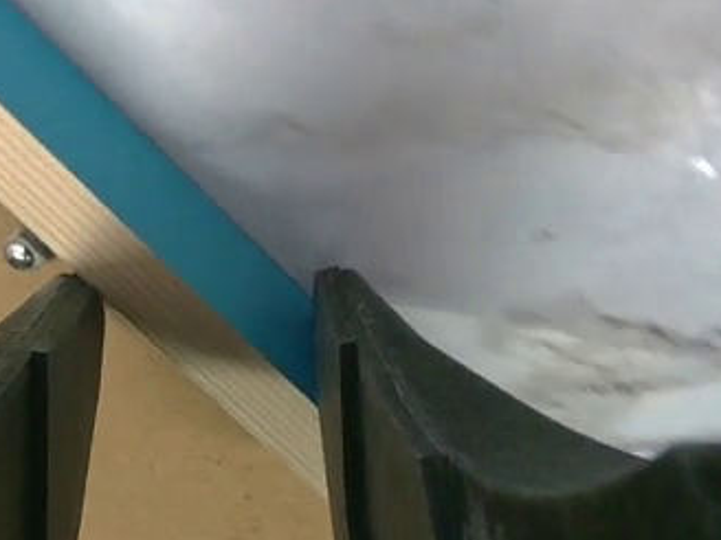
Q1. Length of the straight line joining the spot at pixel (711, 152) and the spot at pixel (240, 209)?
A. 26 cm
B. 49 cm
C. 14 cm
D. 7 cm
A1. D

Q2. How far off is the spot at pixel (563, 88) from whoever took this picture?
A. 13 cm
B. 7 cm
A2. A

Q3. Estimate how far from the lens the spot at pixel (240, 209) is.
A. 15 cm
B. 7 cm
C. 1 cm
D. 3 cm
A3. A

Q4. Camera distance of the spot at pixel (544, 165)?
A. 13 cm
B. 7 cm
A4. A

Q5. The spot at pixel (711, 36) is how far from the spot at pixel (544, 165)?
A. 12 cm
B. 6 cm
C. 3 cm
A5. C

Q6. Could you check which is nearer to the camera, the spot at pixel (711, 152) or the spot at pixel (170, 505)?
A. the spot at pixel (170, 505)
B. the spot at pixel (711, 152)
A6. B

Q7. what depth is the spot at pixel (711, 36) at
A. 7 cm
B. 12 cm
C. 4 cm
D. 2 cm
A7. B

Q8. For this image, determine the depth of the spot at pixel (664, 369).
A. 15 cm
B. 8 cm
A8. A

